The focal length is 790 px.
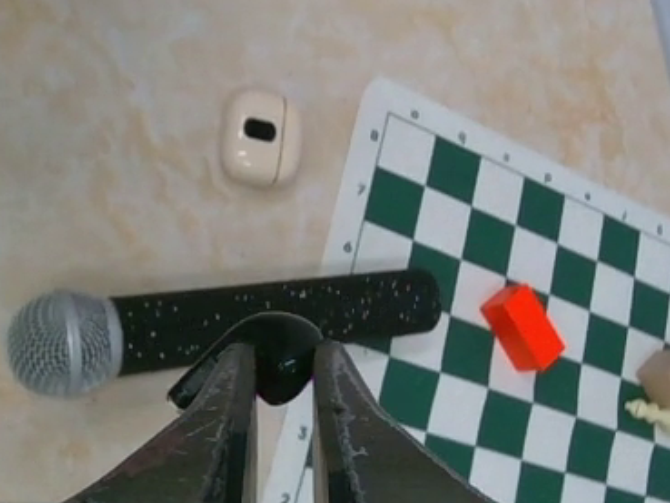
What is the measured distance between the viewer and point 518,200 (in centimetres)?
53.8

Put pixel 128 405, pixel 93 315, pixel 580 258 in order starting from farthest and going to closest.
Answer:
pixel 580 258 → pixel 128 405 → pixel 93 315

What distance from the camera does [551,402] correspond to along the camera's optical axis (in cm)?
52.3

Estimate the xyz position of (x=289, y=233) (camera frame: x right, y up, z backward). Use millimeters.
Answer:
(-27, 11, -456)

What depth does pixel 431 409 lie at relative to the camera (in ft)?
1.575

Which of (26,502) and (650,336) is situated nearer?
(26,502)

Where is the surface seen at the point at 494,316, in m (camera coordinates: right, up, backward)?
(0.101, -0.041, -0.502)

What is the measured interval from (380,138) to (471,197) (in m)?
0.075

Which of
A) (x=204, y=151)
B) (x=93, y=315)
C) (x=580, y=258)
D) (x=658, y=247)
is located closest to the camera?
(x=93, y=315)

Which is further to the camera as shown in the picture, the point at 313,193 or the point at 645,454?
the point at 645,454

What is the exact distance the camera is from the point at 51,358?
341 mm

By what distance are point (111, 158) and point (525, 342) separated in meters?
0.270

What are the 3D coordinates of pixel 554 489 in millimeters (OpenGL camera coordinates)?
(142, -155, -514)

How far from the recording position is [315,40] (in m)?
0.484

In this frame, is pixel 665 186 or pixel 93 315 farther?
pixel 665 186

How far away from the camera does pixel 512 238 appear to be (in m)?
0.530

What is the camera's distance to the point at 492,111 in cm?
54.2

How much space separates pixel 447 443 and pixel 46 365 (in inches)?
9.81

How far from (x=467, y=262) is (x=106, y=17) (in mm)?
264

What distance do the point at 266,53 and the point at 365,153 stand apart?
8.5 centimetres

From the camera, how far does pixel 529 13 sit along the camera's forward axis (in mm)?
572

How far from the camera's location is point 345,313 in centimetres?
42.6

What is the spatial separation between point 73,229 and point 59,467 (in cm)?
11.9
